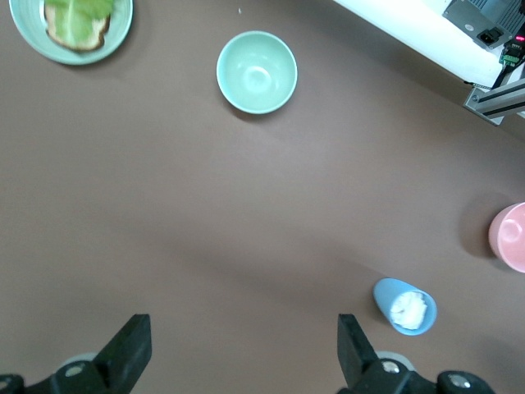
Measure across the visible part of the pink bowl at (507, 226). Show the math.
Real size ≈ 10.4 cm
Edges: (506, 208), (506, 263)
Size in pixels = 263 - 208 = 55 px
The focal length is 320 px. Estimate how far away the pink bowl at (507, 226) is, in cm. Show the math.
Distance from the camera = focal length · real size / size in pixels = 320 · 10.4 / 55 = 60.5 cm
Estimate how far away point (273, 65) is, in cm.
56.6
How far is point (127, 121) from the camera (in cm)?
57.6
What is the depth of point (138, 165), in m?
0.582
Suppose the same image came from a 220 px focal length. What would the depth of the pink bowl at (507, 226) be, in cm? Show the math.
Distance from the camera = focal length · real size / size in pixels = 220 · 10.4 / 55 = 41.6 cm
